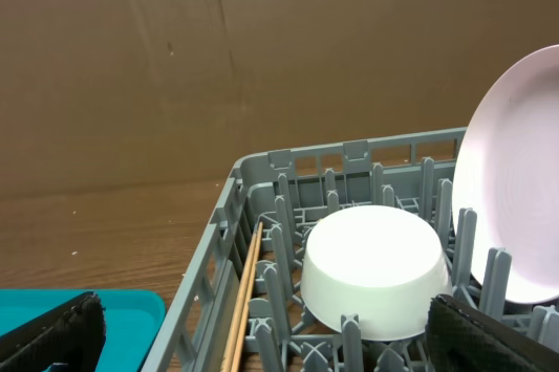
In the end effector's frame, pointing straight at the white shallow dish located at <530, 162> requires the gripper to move down.
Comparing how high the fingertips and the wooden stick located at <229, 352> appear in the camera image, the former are higher.
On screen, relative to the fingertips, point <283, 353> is lower.
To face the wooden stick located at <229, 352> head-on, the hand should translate 2.8 cm left and 15.9 cm down.
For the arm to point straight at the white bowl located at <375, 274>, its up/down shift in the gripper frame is 7.5 cm down.
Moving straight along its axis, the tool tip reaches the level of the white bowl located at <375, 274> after 11.1 cm.
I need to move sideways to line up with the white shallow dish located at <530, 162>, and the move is 20.5 cm right.
